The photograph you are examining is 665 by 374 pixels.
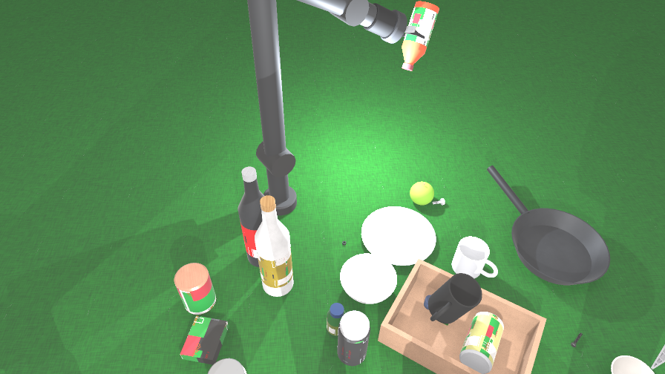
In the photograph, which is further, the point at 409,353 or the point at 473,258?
the point at 473,258

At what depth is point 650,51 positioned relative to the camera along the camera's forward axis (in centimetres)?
193.9

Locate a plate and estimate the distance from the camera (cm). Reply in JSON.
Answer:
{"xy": [398, 235], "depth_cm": 121.1}

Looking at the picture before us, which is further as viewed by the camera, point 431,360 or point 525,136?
point 525,136

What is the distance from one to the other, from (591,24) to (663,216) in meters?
1.209

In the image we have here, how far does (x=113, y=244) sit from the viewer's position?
3.866 ft

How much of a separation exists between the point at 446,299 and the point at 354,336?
0.214 m

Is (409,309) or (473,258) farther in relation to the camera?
(473,258)

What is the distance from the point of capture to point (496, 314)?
103.2 centimetres

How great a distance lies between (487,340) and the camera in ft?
3.042

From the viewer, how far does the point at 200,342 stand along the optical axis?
3.179 ft

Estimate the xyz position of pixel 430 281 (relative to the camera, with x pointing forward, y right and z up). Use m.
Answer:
(1.087, 0.238, -0.229)

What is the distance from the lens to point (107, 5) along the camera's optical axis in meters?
2.155

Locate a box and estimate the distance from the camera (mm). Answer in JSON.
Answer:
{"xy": [205, 340], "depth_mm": 973}

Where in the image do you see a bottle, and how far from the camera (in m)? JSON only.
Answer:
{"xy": [274, 251], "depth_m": 0.948}

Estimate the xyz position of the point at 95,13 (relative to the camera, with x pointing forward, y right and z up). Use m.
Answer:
(2.093, -1.106, 0.809)

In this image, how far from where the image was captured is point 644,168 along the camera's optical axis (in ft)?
4.656

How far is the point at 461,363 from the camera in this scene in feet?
2.951

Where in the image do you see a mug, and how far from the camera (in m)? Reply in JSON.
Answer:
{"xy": [447, 302], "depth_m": 0.938}

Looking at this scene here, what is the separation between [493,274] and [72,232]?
43.23 inches

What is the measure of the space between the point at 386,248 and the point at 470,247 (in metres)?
0.213
